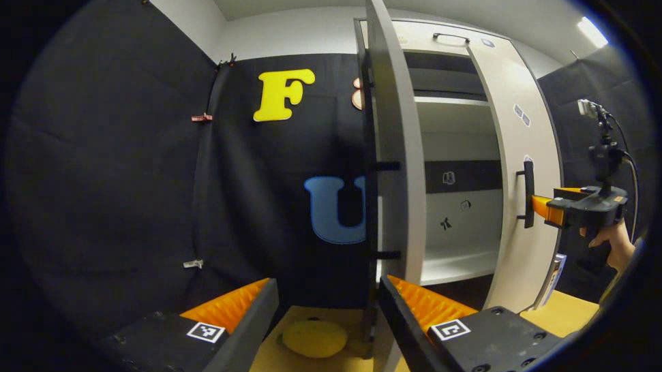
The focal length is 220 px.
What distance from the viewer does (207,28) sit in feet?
3.074

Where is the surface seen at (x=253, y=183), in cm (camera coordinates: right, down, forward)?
(-33.6, -1.0, 90.2)

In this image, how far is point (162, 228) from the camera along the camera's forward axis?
0.603m

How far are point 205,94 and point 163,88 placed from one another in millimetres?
309

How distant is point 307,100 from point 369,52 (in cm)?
57.1

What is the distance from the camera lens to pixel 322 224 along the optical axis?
916mm

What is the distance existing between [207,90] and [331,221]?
0.949 m

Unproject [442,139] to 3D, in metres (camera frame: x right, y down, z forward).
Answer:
(0.384, -0.178, 0.661)

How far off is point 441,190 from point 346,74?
79.3 cm

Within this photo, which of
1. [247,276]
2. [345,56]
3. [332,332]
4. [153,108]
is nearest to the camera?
[153,108]

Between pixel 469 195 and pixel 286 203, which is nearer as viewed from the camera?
pixel 469 195

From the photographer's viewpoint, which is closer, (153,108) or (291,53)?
(153,108)

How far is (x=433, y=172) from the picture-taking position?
2.157ft

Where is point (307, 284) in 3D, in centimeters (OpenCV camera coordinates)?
(-10.6, 51.3, 90.2)

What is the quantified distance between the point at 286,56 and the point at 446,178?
1062mm

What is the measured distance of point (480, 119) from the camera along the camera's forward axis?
50.3 centimetres

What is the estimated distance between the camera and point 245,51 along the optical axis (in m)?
1.013

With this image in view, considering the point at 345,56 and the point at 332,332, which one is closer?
the point at 332,332

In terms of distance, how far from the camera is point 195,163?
829 mm

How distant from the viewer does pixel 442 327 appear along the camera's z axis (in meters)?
0.067

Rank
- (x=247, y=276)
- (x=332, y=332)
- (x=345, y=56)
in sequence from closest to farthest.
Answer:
(x=332, y=332), (x=247, y=276), (x=345, y=56)

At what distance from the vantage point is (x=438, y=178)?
25.74 inches

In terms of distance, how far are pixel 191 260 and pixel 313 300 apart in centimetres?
59.1
